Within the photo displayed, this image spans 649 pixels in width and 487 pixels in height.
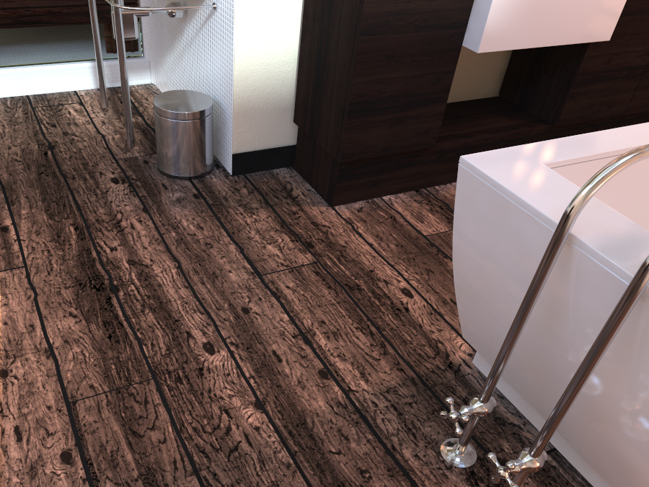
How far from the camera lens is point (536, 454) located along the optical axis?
1.26m

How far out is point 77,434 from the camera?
1.46m

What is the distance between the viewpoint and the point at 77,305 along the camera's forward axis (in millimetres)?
1800

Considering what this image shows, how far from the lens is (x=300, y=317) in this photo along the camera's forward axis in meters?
1.86

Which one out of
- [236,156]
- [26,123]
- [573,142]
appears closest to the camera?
[573,142]

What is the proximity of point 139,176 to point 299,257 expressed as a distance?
0.77 meters

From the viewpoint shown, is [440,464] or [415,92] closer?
[440,464]

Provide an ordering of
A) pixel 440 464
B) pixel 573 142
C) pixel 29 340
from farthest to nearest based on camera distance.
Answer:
pixel 29 340 → pixel 440 464 → pixel 573 142

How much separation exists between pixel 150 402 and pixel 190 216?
83cm

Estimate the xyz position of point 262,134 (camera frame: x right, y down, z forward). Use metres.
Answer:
(-0.24, -0.42, 2.45)

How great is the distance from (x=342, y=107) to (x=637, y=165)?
0.96 meters

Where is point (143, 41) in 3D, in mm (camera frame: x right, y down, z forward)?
(-868, -969, 3070)

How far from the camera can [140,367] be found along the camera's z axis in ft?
5.37

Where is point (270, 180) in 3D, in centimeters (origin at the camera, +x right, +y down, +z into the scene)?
(-21, -25, 250)

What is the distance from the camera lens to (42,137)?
2.60 metres

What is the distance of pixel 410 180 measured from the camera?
249 centimetres

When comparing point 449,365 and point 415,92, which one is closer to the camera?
point 449,365

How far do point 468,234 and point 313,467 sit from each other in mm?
633

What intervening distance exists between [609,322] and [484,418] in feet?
2.26

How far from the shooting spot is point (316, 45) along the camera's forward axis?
2.18 m

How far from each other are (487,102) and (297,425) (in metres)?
1.83

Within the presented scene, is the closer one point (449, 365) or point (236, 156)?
point (449, 365)

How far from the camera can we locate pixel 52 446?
1425 mm
